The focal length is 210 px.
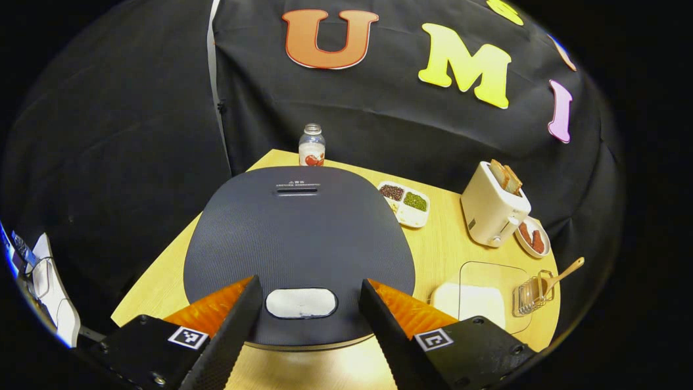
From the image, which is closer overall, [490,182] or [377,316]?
[377,316]

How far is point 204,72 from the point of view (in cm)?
47.9

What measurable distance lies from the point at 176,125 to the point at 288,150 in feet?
1.395

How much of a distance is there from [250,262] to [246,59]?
73.6 cm

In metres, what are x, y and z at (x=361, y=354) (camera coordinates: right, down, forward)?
(0.033, 0.260, 0.220)

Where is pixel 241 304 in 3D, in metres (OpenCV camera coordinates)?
(-0.059, 0.073, 0.096)

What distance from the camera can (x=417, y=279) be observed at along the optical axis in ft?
1.112

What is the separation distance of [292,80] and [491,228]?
2.391 ft

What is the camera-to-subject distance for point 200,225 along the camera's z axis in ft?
0.545

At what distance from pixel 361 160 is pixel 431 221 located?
33.4 cm

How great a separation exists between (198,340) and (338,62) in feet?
2.357

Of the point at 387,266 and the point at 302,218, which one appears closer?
the point at 387,266

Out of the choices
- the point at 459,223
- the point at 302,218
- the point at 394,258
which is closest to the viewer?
the point at 394,258

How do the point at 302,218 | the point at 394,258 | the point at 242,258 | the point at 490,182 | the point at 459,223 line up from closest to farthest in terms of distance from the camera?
the point at 242,258 → the point at 394,258 → the point at 302,218 → the point at 490,182 → the point at 459,223

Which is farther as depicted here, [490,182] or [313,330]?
[490,182]

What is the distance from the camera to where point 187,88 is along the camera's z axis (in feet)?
1.491

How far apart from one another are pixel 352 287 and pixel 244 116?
0.757 meters

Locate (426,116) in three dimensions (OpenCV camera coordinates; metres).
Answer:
(0.256, -0.278, 0.581)

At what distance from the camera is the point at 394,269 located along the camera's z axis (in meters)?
0.165

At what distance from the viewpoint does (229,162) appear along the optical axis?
2.568ft

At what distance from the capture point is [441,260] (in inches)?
15.01

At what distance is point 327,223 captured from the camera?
194 millimetres

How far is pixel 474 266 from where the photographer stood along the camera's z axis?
0.273 metres
